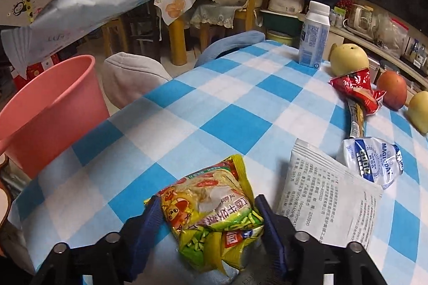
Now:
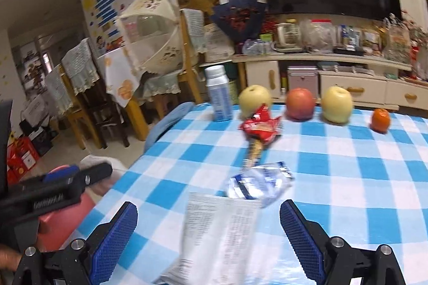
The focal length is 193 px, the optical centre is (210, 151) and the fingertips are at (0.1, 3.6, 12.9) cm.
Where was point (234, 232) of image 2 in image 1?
[362, 227]
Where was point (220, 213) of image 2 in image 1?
[343, 189]
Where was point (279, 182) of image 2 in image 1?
[392, 170]
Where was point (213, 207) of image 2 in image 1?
[332, 176]
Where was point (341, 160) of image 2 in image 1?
[425, 172]
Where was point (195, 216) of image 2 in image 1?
[310, 183]
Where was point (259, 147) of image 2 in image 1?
[361, 114]
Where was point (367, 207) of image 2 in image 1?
out of view
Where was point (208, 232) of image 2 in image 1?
[334, 216]
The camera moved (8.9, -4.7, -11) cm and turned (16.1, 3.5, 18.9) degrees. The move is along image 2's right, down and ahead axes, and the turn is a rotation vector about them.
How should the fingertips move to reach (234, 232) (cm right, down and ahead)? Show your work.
In image 1: (362, 227)
Lens distortion: too large to triangulate
Estimated depth ≈ 20.1 cm
Right of the camera ≈ 2.7 cm
Down from the camera ≈ 9.0 cm
From the fingertips = (right, down, depth) − fingertips = (2.7, 9.0, 20.1) − (0.1, 3.6, 12.9) = (2.6, 5.4, 7.2) cm
Between the fingers? no
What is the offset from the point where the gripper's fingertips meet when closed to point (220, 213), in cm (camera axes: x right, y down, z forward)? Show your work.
In image 1: (343, 189)
Lens distortion: too large to triangulate
Estimated depth ≈ 22.1 cm
Right of the camera ≈ 1.2 cm
Down from the camera ≈ 7.4 cm
From the fingertips = (right, down, depth) − fingertips = (1.2, 7.4, 22.1) − (0.1, 3.6, 12.9) = (1.1, 3.8, 9.2) cm
Between the fingers? no
